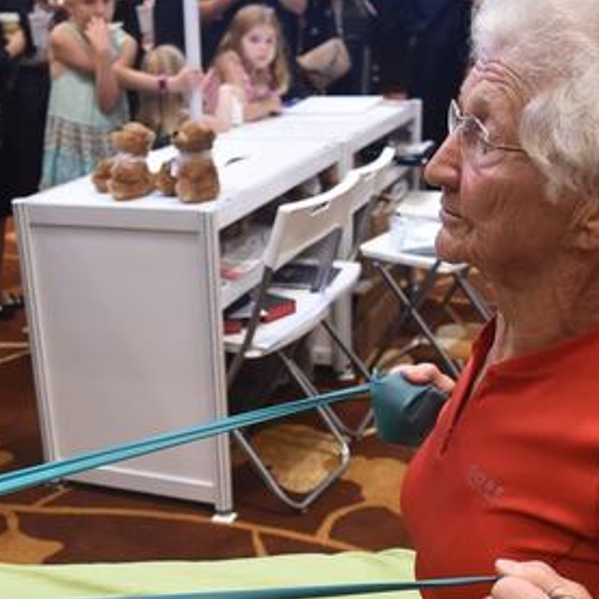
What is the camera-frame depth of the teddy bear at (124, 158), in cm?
278.1
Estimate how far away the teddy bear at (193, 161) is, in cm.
267.6
